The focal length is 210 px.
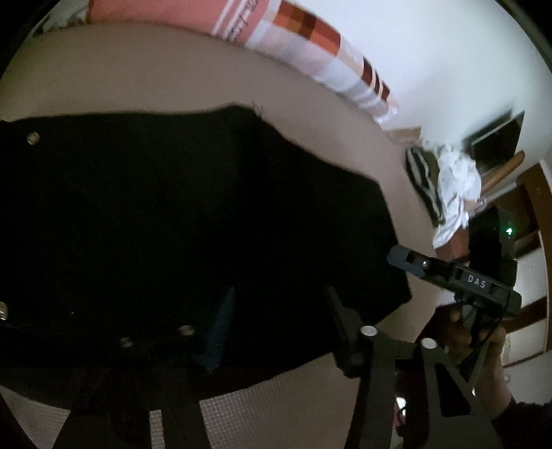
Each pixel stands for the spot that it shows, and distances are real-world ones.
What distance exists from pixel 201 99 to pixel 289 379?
11.49 inches

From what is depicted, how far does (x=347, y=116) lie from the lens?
0.45 metres

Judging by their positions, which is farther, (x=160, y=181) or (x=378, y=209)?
(x=378, y=209)

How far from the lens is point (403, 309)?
10.92 inches

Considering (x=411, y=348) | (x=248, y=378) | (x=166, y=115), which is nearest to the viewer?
(x=411, y=348)

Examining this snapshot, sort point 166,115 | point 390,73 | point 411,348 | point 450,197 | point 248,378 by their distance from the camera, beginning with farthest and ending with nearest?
1. point 450,197
2. point 390,73
3. point 166,115
4. point 248,378
5. point 411,348

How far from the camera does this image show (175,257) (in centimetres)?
12.7

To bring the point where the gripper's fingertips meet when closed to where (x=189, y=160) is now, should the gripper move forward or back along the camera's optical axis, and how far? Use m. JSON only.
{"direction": "forward", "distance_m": 0.023}

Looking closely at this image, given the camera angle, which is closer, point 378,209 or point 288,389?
point 288,389

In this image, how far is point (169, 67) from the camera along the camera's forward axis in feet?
0.61

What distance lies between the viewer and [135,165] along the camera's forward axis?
12.4 centimetres

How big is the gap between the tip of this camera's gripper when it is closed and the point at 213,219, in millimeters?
68

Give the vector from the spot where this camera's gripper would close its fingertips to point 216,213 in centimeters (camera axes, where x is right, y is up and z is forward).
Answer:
(-4.5, 5.0, 2.5)

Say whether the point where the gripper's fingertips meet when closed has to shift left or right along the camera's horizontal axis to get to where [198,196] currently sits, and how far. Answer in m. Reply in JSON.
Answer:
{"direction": "left", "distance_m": 0.059}

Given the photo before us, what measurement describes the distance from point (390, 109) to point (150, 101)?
71.6cm

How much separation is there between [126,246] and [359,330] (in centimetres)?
13.6

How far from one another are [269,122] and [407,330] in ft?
1.22

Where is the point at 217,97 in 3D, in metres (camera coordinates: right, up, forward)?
(-0.072, 0.164, 0.213)

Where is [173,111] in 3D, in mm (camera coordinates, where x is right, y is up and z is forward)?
(-104, 124, 170)

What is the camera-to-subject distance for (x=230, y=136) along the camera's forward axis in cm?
18.3

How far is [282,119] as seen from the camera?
0.27 meters

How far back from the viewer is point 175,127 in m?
0.15

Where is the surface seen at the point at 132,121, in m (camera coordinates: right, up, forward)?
(-0.119, 0.092, 0.127)

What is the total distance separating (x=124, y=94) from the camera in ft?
0.46

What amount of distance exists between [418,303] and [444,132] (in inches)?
43.33

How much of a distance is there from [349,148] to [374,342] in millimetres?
374
